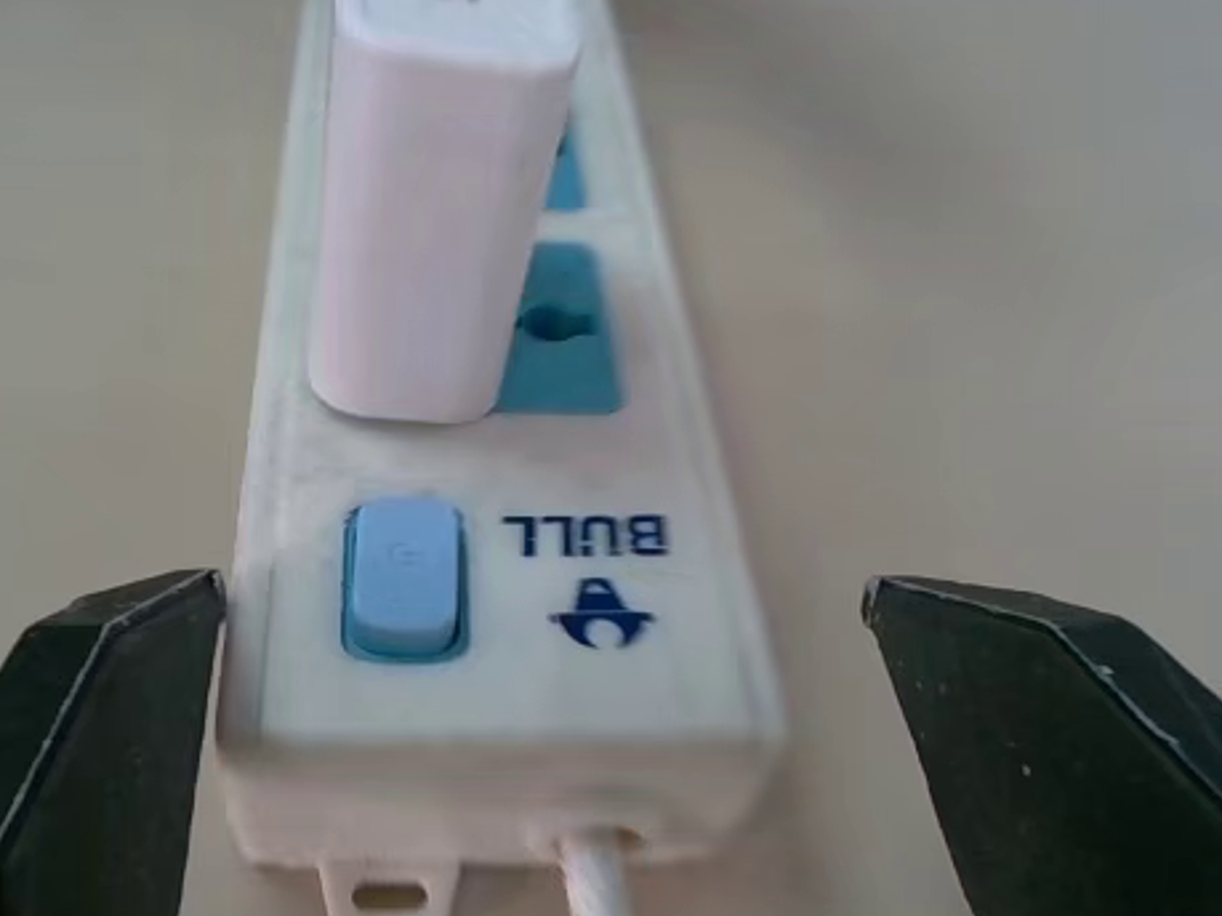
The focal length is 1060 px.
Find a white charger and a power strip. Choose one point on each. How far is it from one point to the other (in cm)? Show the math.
White charger: at (456, 46), depth ≈ 9.1 cm
Power strip: at (603, 690), depth ≈ 10.3 cm
Offset across the image ≈ 6.0 cm
Depth offset = 10.3 - 9.1 = 1.2 cm
Distance = sqrt(offset across the image^2 + depth offset^2) = sqrt(6.0^2 + 1.2^2) = 6.1 cm
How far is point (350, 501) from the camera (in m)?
0.113
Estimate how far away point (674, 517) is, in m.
0.116
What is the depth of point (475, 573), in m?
0.109
